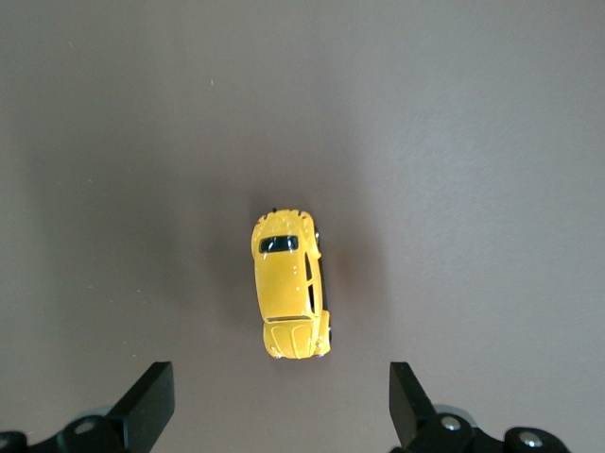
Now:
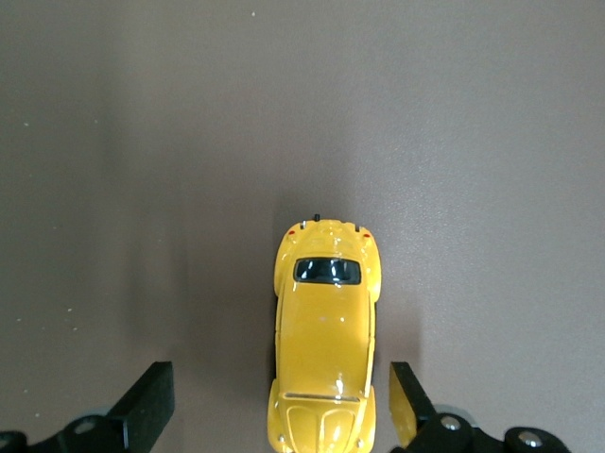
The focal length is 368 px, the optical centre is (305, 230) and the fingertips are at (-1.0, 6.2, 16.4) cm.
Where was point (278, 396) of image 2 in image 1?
[264, 321]
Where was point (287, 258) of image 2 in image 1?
[257, 239]
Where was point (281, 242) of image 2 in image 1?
[253, 229]
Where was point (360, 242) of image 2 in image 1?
[301, 222]
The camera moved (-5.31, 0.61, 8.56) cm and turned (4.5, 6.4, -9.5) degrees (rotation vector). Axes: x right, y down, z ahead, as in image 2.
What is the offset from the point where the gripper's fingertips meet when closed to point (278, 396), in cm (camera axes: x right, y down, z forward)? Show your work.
Same point in image 1: (264, 321)
Lens distortion: small
Without the rotation = (264, 321) rotated by (-4.5, -6.4, 9.5) degrees = (203, 343)
Parallax in x = 203 - 278 = -75 px
Pixels from centre = 203 - 305 = -102 px
Depth = (focal length · move right - pixels from centre · move ahead) / parallax = (368 · (-5.31) - (-102) · 8.56) / (-75) = (-1954.08 - (-873.12)) / (-75) = -1080.96 / (-75) = 14.4 cm
Right of the camera = (x - centre x) · depth / focal length = (278 - 305) · 14.4 / 368 = -1.1 cm
Down from the camera = (y - centre y) · depth / focal length = (396 - 230) · 14.4 / 368 = 6.5 cm
Offset = (right, down, depth) - fingertips = (-1.1, 6.5, 14.4) - (-1.0, 6.2, 16.4) = (-0.1, 0.3, -2.0) cm
Between the fingers? yes
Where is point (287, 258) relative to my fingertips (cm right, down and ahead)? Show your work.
Same point in image 1: (257, 239)
Lens distortion: small
Without the rotation = (257, 239) rotated by (-4.5, -6.4, 9.5) degrees = (211, 257)
Parallax in x = 211 - 287 = -76 px
Pixels from centre = 211 - 305 = -94 px
Depth = (focal length · move right - pixels from centre · move ahead) / parallax = (368 · (-5.31) - (-94) · 8.56) / (-76) = (-1954.08 - (-804.64)) / (-76) = -1149.44 / (-76) = 15.1 cm
Right of the camera = (x - centre x) · depth / focal length = (287 - 305) · 15.1 / 368 = -0.7 cm
Down from the camera = (y - centre y) · depth / focal length = (258 - 230) · 15.1 / 368 = 1.1 cm
Offset = (right, down, depth) - fingertips = (-0.7, 1.1, 15.1) - (-1.0, 6.2, 16.4) = (0.3, -5.1, -1.3) cm
Between the fingers? no
